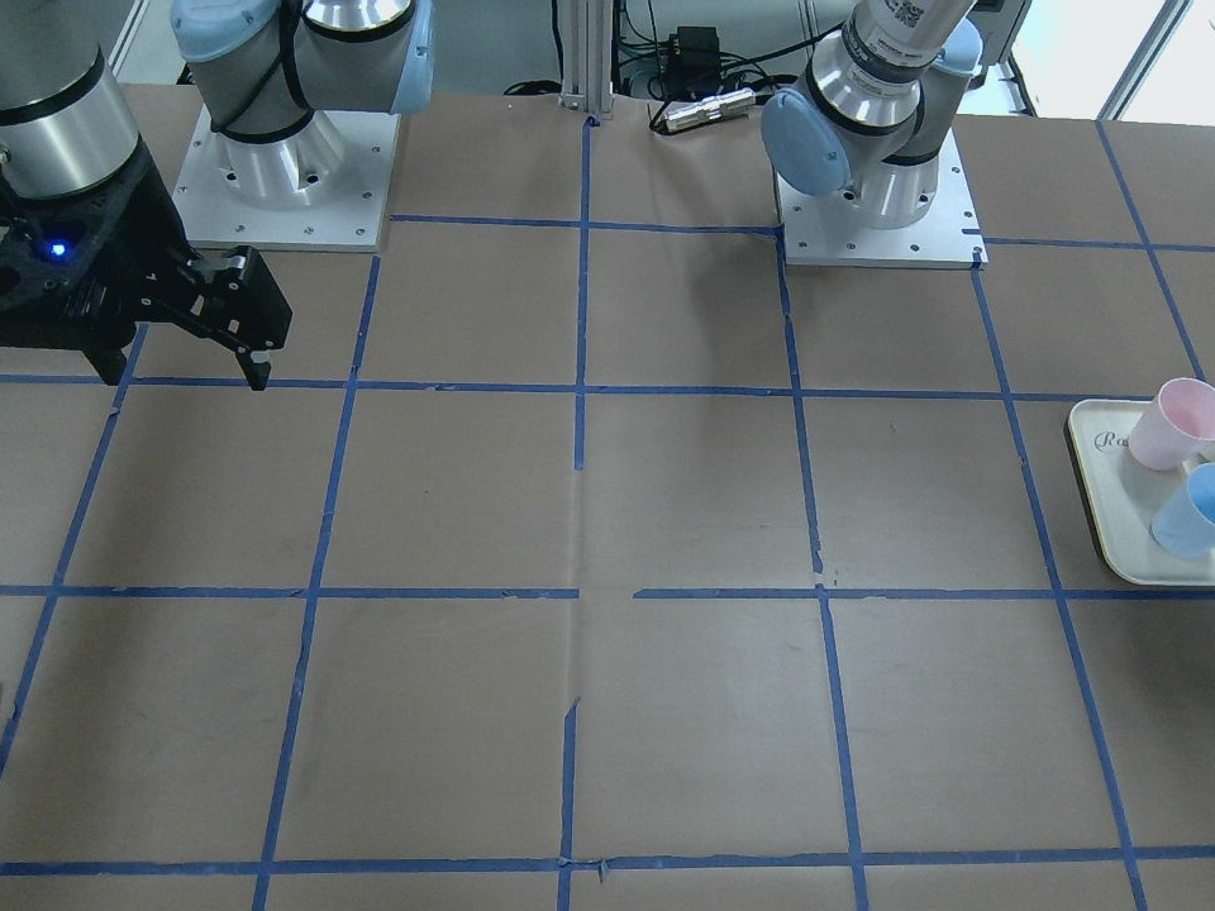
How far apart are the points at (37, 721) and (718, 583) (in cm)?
61.8
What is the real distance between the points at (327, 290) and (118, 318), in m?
0.648
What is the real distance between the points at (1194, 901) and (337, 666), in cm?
76.9
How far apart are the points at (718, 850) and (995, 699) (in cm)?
29.7
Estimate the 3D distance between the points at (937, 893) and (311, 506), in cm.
67.7
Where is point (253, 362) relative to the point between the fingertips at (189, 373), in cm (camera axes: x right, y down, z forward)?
5.1, -0.5, -2.1
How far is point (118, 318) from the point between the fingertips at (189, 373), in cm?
17.1
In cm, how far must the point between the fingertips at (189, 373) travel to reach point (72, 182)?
18.0
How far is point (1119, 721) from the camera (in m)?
0.814
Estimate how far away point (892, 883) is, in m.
0.738
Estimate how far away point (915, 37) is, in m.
0.769
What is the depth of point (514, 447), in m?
0.937
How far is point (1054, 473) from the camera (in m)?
0.944
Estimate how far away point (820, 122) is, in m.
0.870
